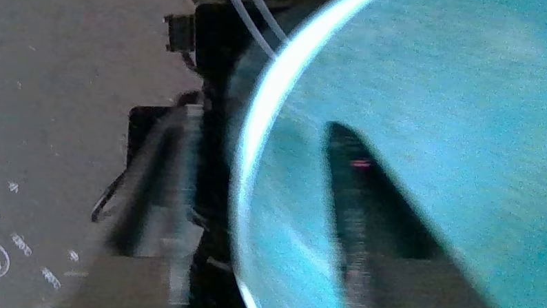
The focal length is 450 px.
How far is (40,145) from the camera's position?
188 millimetres

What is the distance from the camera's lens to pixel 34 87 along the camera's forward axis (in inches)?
7.16

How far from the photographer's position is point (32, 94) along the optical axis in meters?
0.182

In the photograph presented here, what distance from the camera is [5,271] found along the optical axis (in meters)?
0.191

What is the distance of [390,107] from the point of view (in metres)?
0.158

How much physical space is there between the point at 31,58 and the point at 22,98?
0.018 metres

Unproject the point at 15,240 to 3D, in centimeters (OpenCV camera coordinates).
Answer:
(-11.5, 3.9, 18.9)

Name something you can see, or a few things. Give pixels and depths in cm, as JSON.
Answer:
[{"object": "teal bowl", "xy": [499, 98], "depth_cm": 15.9}]

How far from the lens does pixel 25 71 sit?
0.180 metres

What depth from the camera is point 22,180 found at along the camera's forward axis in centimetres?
18.9

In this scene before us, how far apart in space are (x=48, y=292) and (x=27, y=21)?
122mm

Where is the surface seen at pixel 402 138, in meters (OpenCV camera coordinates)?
(0.043, -0.006, 0.162)

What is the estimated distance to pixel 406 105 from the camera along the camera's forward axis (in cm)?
15.8
